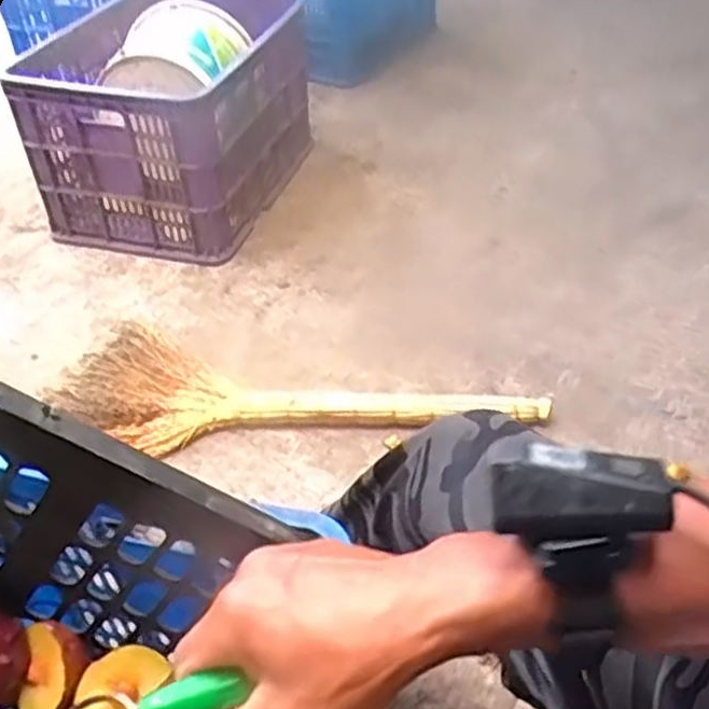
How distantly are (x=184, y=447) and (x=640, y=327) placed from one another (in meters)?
0.744

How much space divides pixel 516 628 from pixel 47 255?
1.318 metres

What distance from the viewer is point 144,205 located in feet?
4.568

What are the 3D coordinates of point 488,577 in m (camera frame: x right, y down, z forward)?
(0.054, 0.090, 0.318)

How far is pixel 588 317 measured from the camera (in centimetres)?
131.5

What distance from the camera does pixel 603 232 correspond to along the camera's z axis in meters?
1.524

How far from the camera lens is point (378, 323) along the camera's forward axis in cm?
132.9

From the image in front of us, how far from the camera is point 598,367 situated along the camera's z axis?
1.168m

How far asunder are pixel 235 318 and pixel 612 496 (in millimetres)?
1082

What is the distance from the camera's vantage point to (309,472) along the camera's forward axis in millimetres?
1058

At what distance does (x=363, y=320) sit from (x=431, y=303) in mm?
120

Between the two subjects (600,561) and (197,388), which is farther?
(197,388)

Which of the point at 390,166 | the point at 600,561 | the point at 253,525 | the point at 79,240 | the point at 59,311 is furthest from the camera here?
the point at 390,166

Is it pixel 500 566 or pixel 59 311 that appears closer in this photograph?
pixel 500 566

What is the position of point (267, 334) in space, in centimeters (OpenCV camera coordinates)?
(-13.6, -3.1, 128.1)

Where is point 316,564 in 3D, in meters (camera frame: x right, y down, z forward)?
(-0.017, 0.092, 0.351)

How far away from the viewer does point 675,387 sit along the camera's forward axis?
111.0cm

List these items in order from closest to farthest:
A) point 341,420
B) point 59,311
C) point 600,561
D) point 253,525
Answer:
1. point 600,561
2. point 253,525
3. point 341,420
4. point 59,311

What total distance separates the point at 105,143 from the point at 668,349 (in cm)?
94.6

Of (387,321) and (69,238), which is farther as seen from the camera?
(69,238)

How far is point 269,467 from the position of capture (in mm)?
1065

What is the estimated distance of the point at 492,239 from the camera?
5.002 feet

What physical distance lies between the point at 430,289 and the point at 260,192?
39.2cm
